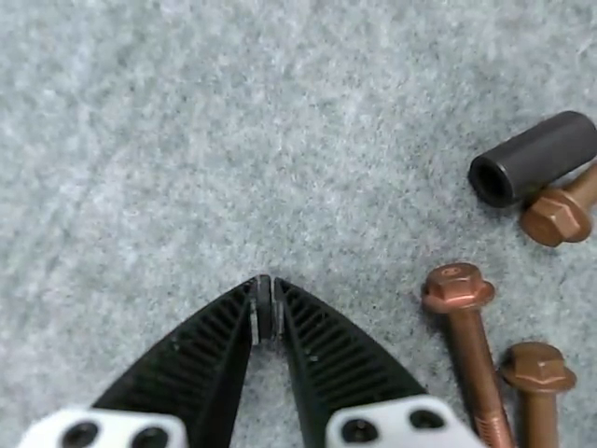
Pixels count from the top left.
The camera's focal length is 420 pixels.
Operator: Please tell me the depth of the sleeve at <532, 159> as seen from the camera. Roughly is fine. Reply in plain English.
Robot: 12 centimetres from the camera.
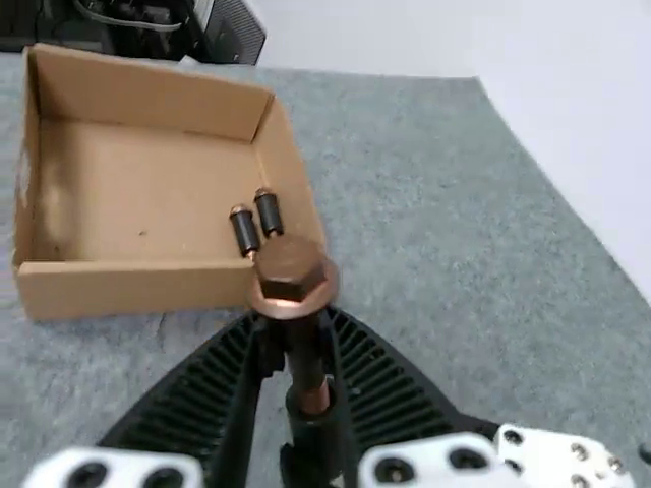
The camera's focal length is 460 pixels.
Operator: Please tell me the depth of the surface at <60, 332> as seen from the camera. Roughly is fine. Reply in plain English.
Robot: 31 centimetres from the camera.
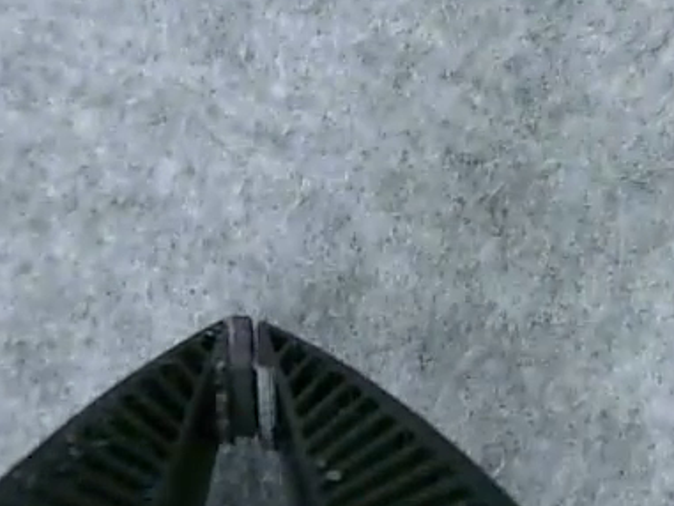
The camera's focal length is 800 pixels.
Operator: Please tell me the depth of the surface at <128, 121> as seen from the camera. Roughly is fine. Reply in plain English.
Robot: 14 centimetres from the camera.
